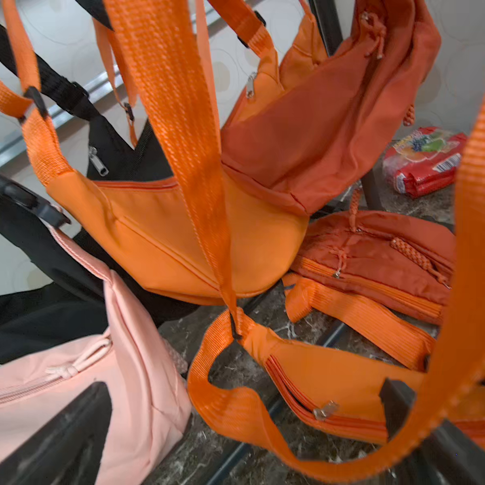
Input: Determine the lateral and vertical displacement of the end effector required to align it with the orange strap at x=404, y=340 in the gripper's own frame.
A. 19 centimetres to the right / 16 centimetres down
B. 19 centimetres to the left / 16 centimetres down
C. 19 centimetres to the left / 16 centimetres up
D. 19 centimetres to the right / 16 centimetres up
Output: A. 19 centimetres to the right / 16 centimetres down
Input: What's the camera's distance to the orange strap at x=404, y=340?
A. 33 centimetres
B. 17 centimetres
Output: A. 33 centimetres
